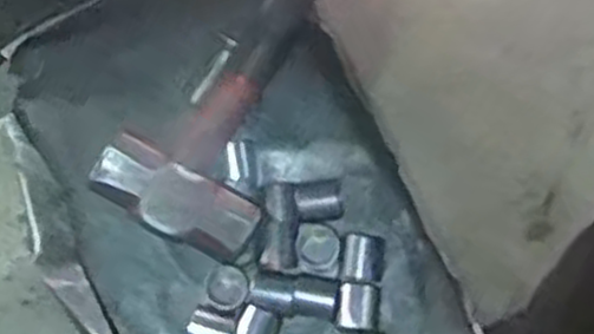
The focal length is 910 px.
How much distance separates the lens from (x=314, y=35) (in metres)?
0.593

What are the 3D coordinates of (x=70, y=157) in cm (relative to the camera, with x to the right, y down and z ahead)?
(-13.9, -0.6, 55.5)

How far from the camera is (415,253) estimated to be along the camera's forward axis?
0.566 meters

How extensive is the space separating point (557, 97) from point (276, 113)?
0.649 ft

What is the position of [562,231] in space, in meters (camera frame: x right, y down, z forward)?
(0.171, 0.041, 0.610)

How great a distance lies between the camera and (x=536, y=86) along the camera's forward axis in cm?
64.1

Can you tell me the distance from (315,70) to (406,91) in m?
0.074

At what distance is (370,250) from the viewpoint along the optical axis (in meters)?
0.551

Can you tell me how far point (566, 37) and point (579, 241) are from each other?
0.479ft

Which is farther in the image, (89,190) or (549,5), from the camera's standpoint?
(549,5)

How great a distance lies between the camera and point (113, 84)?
0.573 metres

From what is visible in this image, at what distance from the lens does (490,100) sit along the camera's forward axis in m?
0.638

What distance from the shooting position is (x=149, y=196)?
0.538 meters

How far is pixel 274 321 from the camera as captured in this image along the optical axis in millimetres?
554

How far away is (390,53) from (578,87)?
5.17 inches

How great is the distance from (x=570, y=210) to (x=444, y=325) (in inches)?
5.10

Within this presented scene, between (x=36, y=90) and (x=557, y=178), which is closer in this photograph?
(x=36, y=90)

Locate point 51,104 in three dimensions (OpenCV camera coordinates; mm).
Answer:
(-150, -38, 548)

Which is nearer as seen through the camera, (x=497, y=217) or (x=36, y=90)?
(x=36, y=90)

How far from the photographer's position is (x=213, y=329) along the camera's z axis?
1.788ft

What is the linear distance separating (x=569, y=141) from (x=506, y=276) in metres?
0.104
